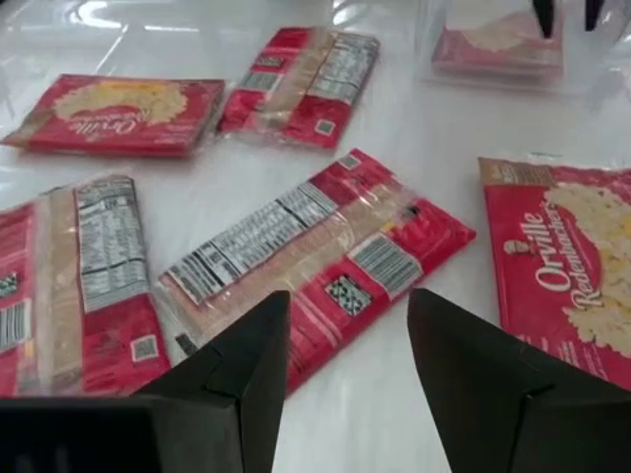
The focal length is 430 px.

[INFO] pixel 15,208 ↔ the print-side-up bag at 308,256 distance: 0.208m.
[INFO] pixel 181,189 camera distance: 0.304m.
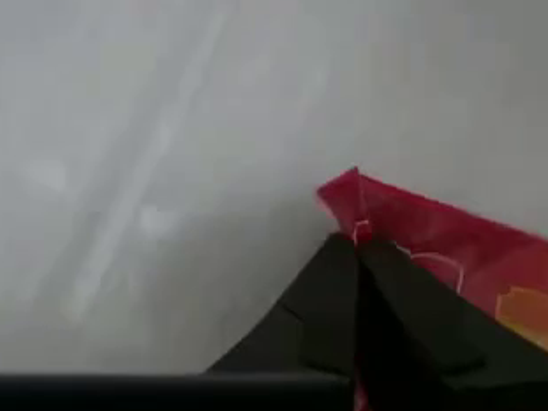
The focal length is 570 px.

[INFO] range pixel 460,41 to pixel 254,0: 0.050m.
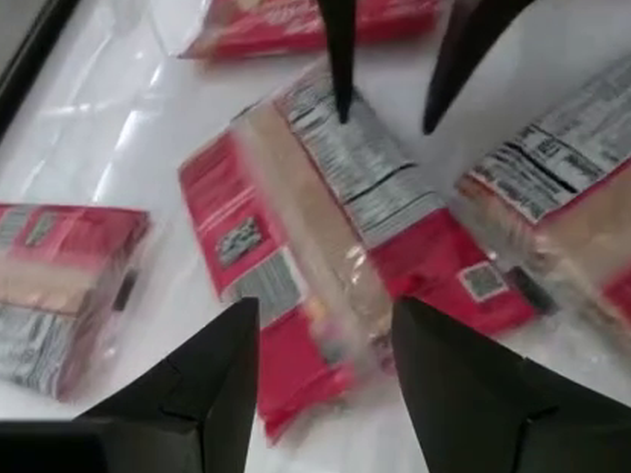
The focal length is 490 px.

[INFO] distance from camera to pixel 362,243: 0.196m.
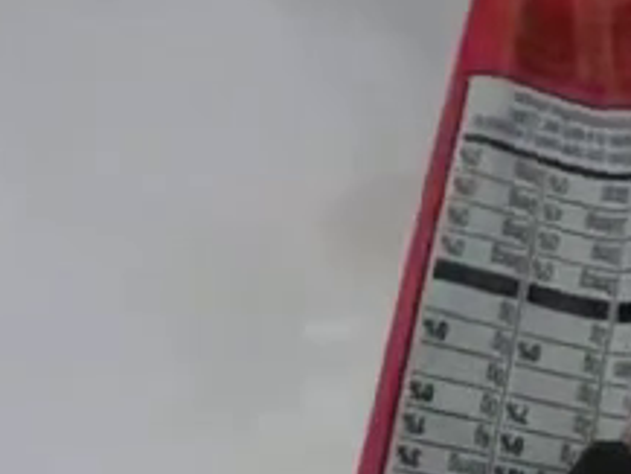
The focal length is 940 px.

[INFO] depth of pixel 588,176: 0.122m.
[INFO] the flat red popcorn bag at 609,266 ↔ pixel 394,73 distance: 0.124m.
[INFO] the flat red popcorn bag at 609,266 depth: 0.117m.
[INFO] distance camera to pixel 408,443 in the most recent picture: 0.109m.
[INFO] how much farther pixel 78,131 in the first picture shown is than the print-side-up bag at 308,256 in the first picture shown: 0.087m.
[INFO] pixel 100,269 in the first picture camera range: 0.245m.
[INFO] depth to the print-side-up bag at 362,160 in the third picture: 0.215m.
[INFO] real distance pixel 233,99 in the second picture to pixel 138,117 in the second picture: 0.020m.
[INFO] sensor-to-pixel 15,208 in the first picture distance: 0.287m.
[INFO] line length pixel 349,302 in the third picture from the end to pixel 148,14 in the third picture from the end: 0.081m.
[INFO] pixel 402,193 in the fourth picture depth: 0.220m.
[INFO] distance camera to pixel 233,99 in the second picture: 0.124m.
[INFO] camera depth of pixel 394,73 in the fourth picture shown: 0.233m.
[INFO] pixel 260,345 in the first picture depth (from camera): 0.074m.
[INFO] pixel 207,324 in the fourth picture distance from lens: 0.239m.
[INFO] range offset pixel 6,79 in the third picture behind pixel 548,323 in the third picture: 0.216m.
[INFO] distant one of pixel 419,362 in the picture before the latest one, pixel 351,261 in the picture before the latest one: Pixel 351,261 in the picture before the latest one.
